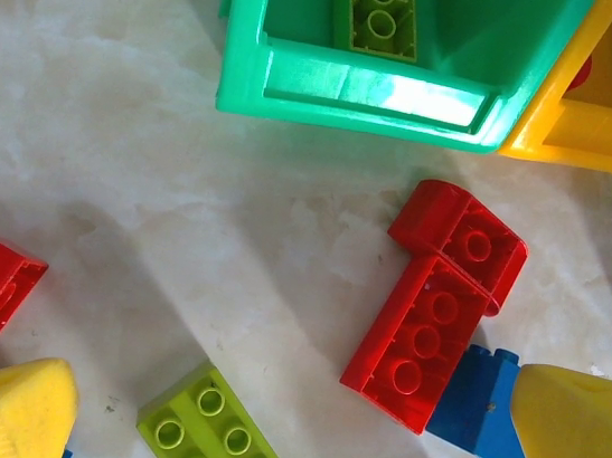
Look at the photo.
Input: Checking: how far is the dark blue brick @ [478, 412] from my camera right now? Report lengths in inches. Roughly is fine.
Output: roughly 7 inches
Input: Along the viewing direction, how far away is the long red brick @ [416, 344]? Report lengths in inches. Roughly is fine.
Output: roughly 7 inches
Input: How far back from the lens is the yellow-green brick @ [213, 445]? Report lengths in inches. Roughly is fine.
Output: roughly 6 inches
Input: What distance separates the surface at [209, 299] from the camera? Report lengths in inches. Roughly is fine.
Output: roughly 7 inches
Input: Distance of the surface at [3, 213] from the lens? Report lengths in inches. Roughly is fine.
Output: roughly 6 inches
